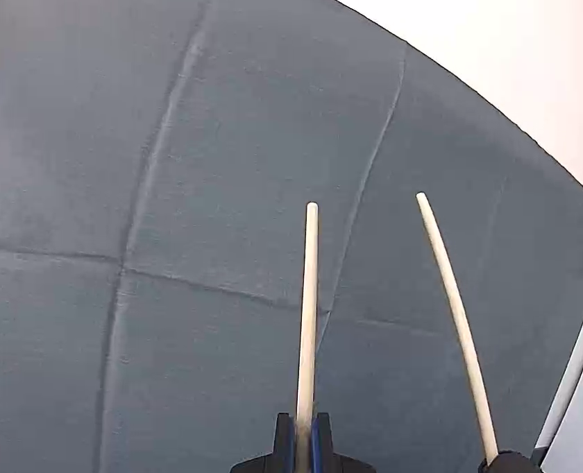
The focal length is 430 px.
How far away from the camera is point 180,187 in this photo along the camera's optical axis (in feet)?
1.155

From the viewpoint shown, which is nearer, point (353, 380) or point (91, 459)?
point (91, 459)

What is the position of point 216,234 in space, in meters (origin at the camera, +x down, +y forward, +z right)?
(-0.003, 0.369, -0.065)

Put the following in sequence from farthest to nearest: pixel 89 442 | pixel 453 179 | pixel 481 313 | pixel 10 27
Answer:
1. pixel 481 313
2. pixel 453 179
3. pixel 89 442
4. pixel 10 27

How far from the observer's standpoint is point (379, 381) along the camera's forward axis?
470mm

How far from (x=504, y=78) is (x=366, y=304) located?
0.360 m

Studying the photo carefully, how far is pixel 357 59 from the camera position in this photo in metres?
0.404

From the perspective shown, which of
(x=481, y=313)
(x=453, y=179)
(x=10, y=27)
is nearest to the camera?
(x=10, y=27)

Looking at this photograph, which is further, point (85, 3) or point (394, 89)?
point (394, 89)

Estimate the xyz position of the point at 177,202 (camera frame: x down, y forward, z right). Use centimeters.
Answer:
(-3.1, 35.2, -9.5)

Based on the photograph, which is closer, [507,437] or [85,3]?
[85,3]

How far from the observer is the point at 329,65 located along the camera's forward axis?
0.393 metres

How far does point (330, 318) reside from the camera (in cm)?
43.0

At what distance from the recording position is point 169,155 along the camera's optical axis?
344 millimetres

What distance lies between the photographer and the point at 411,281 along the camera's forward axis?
1.546 ft

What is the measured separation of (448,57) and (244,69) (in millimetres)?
248

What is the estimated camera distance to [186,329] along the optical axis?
0.366 meters

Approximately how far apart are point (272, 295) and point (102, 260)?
6.27 inches

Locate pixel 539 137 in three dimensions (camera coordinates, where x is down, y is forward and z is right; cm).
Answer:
(-16.1, 54.2, 35.7)

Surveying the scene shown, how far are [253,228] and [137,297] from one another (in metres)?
0.119

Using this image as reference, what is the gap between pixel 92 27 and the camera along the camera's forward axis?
300mm

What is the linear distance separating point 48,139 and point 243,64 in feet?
0.579

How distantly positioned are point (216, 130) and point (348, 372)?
28.7 cm
